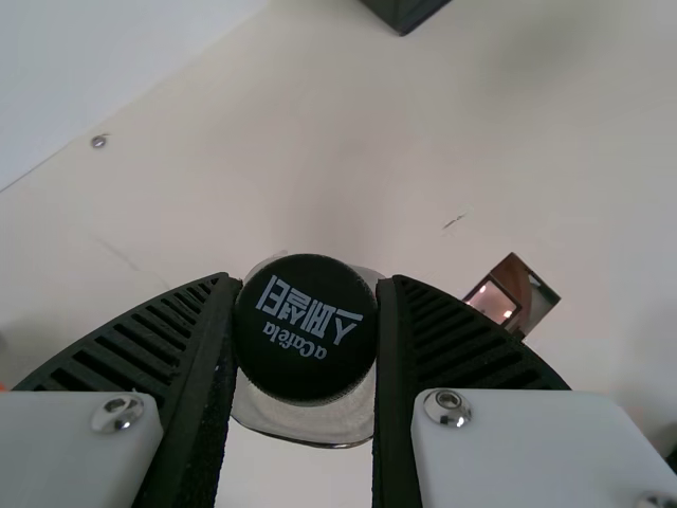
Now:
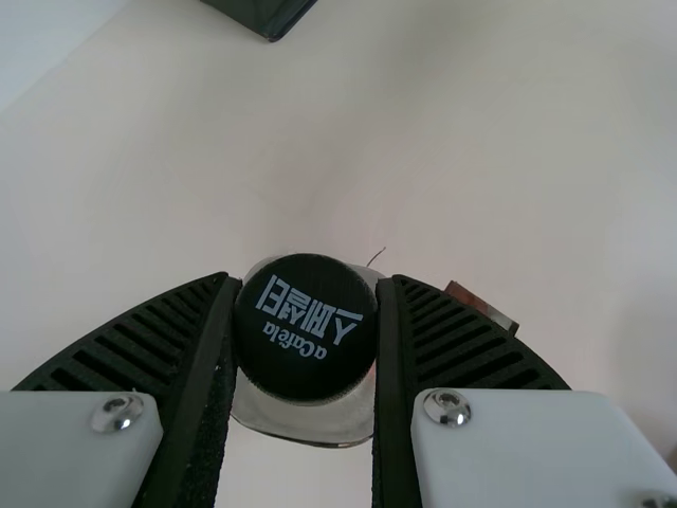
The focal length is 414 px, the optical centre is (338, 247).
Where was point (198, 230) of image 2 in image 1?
[320, 173]
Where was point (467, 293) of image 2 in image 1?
[522, 263]
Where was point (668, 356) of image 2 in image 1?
out of view
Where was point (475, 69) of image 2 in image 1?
[569, 84]
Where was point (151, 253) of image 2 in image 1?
[283, 183]
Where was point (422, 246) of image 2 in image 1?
[494, 219]
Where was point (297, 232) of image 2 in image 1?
[396, 189]
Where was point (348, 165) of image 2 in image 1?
[445, 145]
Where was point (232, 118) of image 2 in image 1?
[359, 91]
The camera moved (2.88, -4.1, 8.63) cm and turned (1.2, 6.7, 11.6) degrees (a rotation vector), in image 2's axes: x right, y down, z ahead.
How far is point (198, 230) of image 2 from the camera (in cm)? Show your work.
Same point in image 1: (320, 173)
Lens distortion: small
With the camera's turn undone = (320, 173) rotated by (-1.2, -6.7, -11.6) degrees = (258, 191)
Parallax in x = 258 - 198 = 60 px
Pixels from centre = 258 - 338 = -80 px
Depth = (focal length * move right - pixels from centre * move ahead) / parallax = (414 * 2.88 - (-80) * 8.63) / 60 = (1192.32 - (-690.4)) / 60 = 1882.72 / 60 = 31.4 cm
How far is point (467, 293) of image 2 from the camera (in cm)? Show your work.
Same point in image 1: (522, 263)
Lens distortion: small
With the camera's turn undone = (522, 263) rotated by (-1.2, -6.7, -11.6) degrees = (467, 240)
Parallax in y = 240 - 293 = -53 px
Pixels from centre = 240 - 247 = -7 px
Depth = (focal length * move down - pixels from centre * move ahead) / parallax = (414 * (-4.1) - (-7) * 8.63) / (-53) = (-1697.4 - (-60.41)) / (-53) = -1636.99 / (-53) = 30.9 cm
